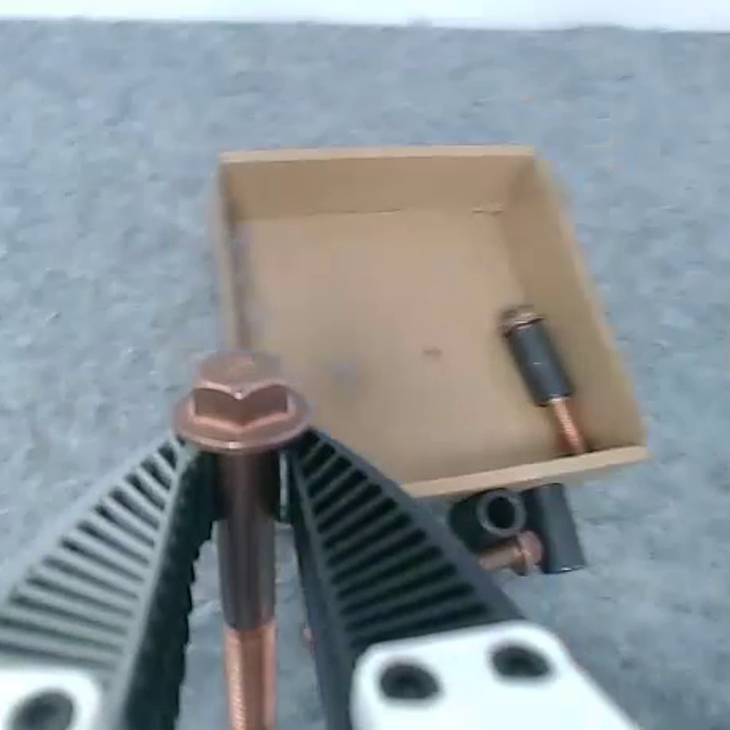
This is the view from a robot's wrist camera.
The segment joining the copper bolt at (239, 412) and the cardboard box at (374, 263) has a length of 26.4 centimeters.
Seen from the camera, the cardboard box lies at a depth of 36.3 centimeters.
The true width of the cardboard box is 16.9 centimeters.
